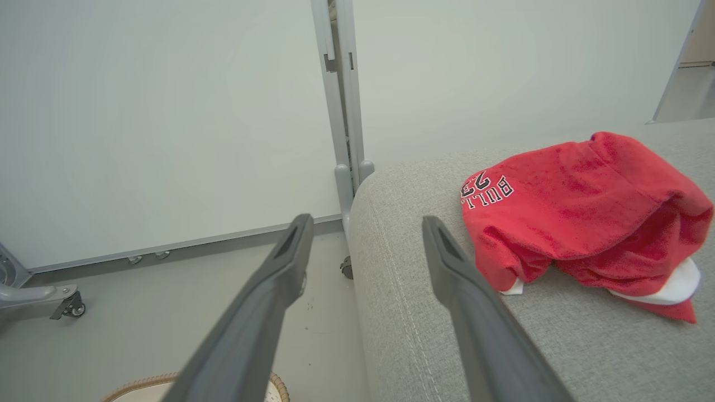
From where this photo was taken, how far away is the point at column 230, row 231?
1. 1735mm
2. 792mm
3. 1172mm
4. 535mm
2. 792mm
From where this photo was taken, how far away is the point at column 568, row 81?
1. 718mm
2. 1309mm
1. 718mm
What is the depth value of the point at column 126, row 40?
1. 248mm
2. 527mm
2. 527mm
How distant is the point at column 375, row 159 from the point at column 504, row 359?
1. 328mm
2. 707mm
2. 707mm
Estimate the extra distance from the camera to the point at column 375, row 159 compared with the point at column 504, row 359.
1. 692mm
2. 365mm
1. 692mm
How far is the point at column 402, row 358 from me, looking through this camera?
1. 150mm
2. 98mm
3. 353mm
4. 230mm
4. 230mm
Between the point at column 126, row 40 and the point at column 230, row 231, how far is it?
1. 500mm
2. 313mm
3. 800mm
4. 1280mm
1. 500mm
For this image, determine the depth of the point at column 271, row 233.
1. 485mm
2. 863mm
2. 863mm
